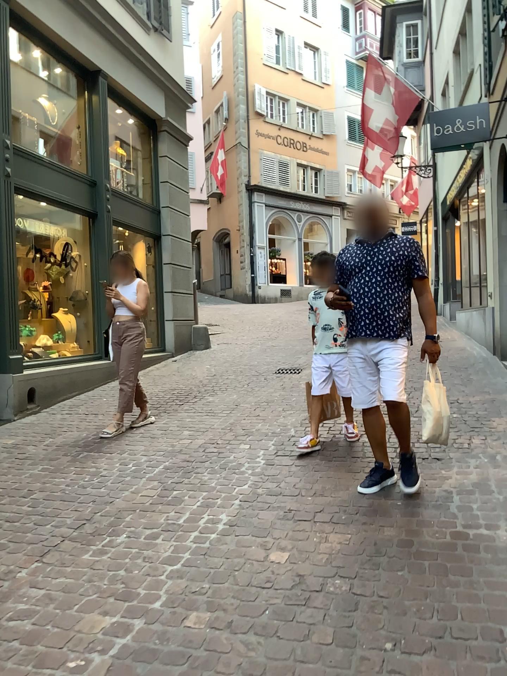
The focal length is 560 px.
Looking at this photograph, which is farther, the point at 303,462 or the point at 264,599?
the point at 303,462

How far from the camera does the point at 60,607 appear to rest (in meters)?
2.27

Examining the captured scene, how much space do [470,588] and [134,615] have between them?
4.31 feet

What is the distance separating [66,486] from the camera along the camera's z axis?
3.64 meters

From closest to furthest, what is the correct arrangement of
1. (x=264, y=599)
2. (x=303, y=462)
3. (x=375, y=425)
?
(x=264, y=599)
(x=375, y=425)
(x=303, y=462)

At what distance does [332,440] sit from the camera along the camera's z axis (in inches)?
165

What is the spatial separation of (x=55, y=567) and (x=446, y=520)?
6.20ft

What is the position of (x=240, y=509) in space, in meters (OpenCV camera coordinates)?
(-0.07, 0.99, 3.11)

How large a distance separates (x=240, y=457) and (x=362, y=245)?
175 centimetres

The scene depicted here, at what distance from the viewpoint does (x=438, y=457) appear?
3760mm

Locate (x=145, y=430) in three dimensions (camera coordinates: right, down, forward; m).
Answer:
(-0.94, 0.87, 4.92)

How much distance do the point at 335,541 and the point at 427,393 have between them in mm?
951

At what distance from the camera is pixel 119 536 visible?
287 cm

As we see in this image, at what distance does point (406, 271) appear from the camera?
3199mm

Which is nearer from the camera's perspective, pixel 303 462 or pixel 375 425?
pixel 375 425

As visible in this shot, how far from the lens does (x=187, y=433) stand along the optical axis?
15.7ft

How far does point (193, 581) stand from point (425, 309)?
6.28 feet

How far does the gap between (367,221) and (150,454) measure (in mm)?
2320

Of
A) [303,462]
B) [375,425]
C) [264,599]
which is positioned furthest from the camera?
[303,462]

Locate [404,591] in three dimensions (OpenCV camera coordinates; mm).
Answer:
(597, 1028, 2217)

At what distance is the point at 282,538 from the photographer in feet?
8.95

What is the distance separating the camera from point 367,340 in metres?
3.22
